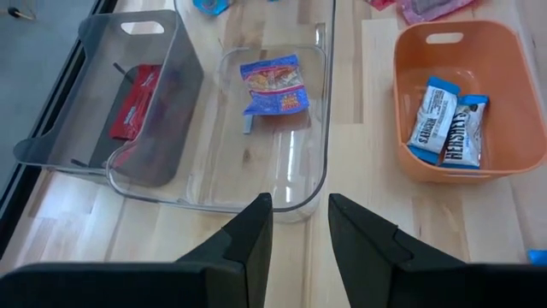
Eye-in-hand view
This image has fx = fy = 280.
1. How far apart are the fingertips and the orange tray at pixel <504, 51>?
0.278 m in a straight line.
